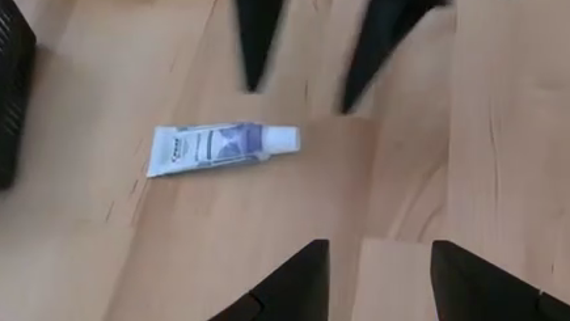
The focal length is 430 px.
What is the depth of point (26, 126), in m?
0.292
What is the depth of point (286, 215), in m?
0.255
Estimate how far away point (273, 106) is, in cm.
28.5
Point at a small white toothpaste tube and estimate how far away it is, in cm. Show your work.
Pixel: (190, 147)
Endpoints: (219, 125), (224, 165)
Size in the image = √((224 - 219)² + (165 - 125)²) = 40 px
Actual size ≈ 2.5 cm
Distance from the camera = focal length · actual size / size in the image = 430 · 2.5 / 40 = 26.9 cm
